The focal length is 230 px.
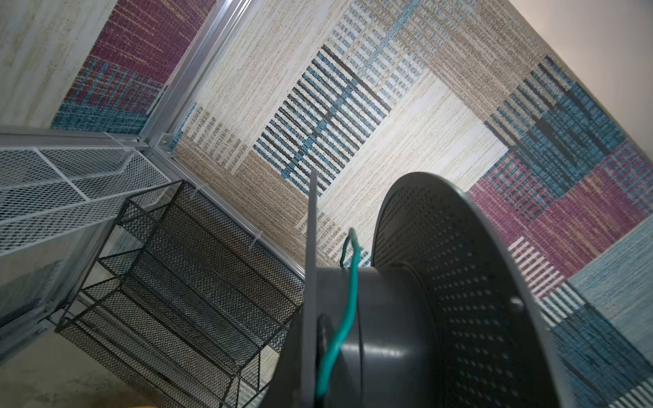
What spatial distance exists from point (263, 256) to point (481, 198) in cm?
42.6

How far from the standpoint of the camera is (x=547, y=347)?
59 millimetres

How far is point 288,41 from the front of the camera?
40.0cm

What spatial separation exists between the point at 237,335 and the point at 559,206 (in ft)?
2.275

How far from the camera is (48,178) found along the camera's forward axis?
25.9 cm

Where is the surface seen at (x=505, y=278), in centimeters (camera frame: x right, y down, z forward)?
(6.1, 2.4, 7.2)

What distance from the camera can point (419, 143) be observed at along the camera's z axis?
416mm

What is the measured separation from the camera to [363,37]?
38.9 cm

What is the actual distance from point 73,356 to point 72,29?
536mm

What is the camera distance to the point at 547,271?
0.452 metres

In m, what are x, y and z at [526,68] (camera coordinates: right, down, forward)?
(0.353, -0.198, 0.376)

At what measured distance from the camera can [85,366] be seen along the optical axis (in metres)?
0.439

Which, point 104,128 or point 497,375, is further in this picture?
point 104,128

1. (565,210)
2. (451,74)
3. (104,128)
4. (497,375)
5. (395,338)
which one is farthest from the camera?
(565,210)

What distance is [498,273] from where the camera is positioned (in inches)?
2.93

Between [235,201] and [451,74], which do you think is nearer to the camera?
[451,74]

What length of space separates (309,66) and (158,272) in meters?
0.505
